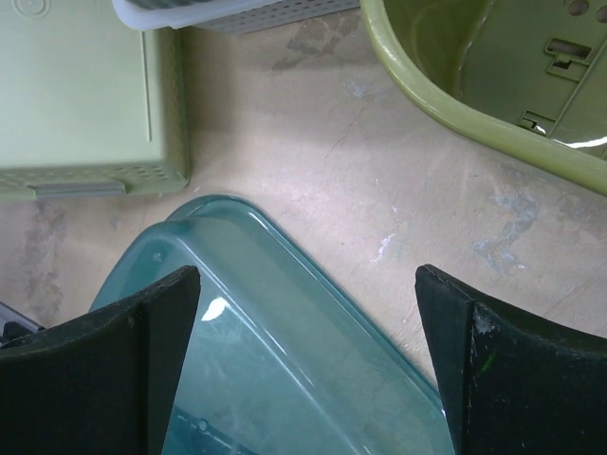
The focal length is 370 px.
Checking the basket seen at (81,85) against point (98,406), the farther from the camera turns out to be the basket seen at (81,85).
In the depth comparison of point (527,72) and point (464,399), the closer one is point (464,399).
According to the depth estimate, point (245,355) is 36.8 centimetres from the camera.
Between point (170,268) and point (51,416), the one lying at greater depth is point (170,268).
